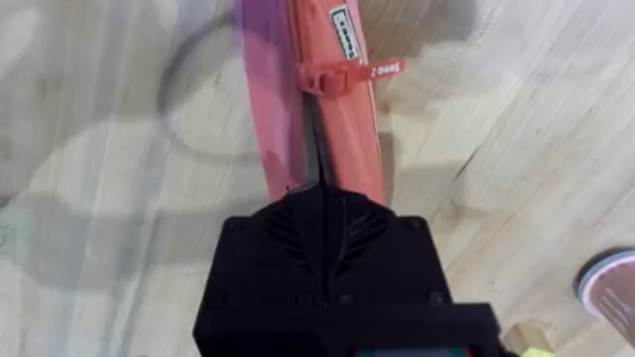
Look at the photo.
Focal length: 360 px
the camera and the bag @ 337,118 more than 34 cm apart?
A. Yes
B. No
Answer: B
Which of these two is further from the camera: point 574,176, point 160,316?
A. point 574,176
B. point 160,316
Answer: B
Please tell me the depth of point 64,83 as seen from the camera.
A. 28.5 cm
B. 13.1 cm
Answer: A
